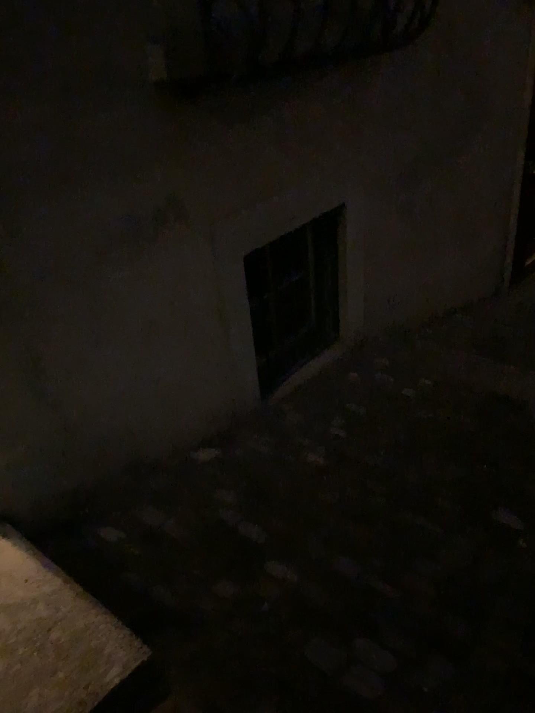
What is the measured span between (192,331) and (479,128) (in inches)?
99.7

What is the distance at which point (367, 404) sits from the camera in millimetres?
2697

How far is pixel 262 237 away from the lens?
2.39 metres

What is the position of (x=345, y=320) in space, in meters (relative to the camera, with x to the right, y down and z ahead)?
(0.42, -0.15, 3.16)

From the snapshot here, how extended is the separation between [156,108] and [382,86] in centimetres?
140

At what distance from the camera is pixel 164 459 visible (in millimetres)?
2184

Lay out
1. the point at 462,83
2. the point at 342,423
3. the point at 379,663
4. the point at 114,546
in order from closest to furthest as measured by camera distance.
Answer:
the point at 379,663 < the point at 114,546 < the point at 342,423 < the point at 462,83

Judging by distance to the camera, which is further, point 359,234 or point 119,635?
point 359,234

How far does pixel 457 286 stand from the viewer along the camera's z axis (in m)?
4.02

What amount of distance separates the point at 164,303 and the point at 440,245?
226 centimetres

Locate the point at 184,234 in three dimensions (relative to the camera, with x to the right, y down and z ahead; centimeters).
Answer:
(-28, -39, 202)

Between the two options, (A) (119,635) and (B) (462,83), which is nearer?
(A) (119,635)

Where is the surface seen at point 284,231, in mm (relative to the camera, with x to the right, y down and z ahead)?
(77, -501, 2516)

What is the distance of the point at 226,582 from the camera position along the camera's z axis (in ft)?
5.40

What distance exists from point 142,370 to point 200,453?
45 cm

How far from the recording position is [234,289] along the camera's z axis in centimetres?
232

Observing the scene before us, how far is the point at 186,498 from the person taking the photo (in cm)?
201

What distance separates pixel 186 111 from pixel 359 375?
1571 mm

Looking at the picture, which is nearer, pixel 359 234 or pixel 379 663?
pixel 379 663

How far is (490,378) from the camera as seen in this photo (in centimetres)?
293

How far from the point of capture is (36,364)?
1.66 metres

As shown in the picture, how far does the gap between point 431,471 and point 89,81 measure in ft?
5.65

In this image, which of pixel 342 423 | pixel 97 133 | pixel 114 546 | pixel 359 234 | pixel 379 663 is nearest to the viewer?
pixel 379 663
